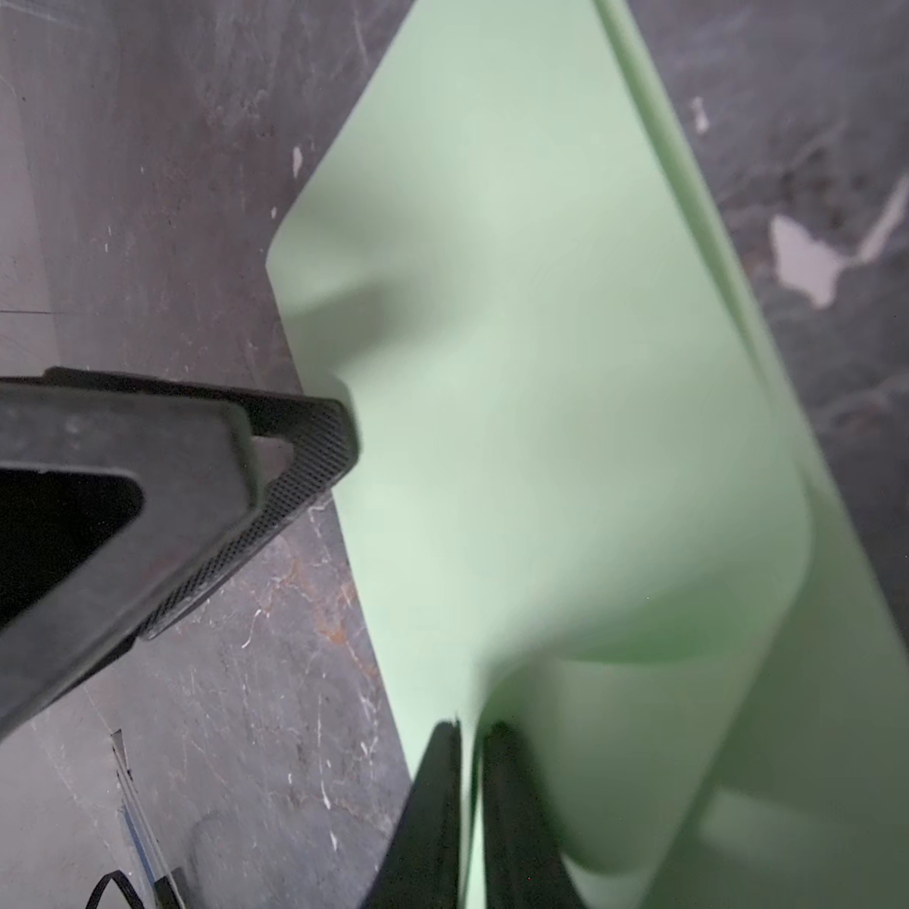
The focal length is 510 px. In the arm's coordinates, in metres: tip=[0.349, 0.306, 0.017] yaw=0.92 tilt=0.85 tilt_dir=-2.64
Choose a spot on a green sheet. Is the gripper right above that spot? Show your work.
Green sheet: at (598, 535)
Spot straight below the gripper: (489, 732)
Gap right in the image ≈ 0.024 m
Gap up in the image ≈ 0.042 m
Image right, in the arm's axes = (cos(yaw), sin(yaw)) = (cos(0.92), sin(0.92)) = (0.606, 0.796)
Image up, in the arm's axes = (-sin(yaw), cos(yaw)) = (-0.796, 0.606)
Move = gap right * image right + gap up * image up = 0.024 * (0.606, 0.796) + 0.042 * (-0.796, 0.606) = (-0.019, 0.045) m
Goal = tip + move = (0.349, 0.306) + (-0.019, 0.045) = (0.330, 0.351) m
Distance to move = sqrt((-0.019)^2 + 0.045^2) = 0.049 m
Lined up (within 0.02 m)? 0.049 >= 0.02, so no
